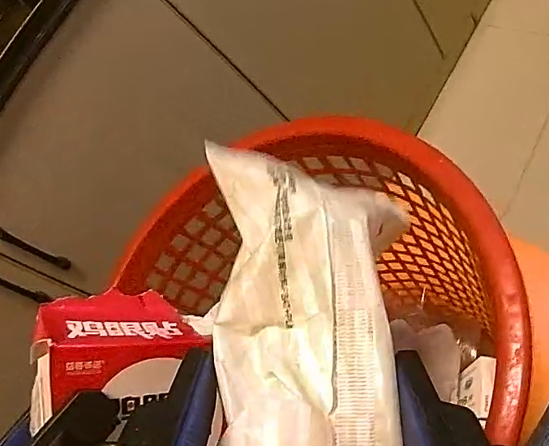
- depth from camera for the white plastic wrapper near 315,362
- I'd say 10.5 cm.
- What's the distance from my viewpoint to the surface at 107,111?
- It's 59.7 cm away.
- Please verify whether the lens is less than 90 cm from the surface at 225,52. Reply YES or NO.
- YES.
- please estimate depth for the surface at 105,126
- Roughly 60.2 cm from the viewpoint.
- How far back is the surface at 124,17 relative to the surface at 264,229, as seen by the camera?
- by 44.4 cm
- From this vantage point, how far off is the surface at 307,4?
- 74.9 cm from the camera.
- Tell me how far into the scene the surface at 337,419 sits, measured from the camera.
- 9.8 cm.
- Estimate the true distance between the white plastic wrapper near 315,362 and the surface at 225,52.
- About 64.4 cm apart.
